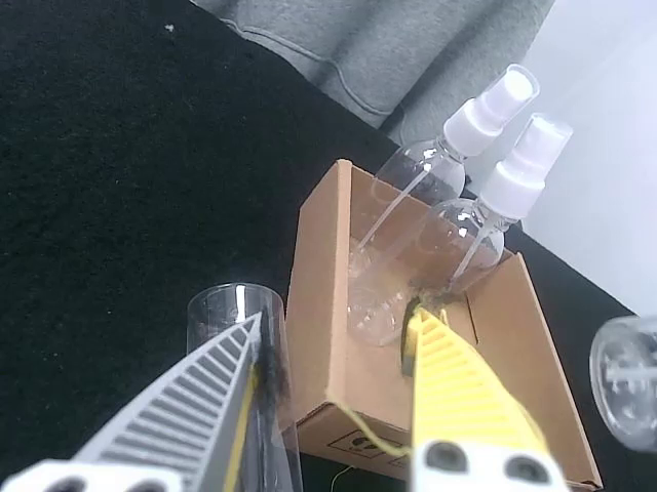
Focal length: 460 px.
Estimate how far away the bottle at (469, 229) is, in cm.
23.6
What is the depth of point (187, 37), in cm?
34.5
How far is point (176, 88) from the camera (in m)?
0.30
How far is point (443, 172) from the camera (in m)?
0.24
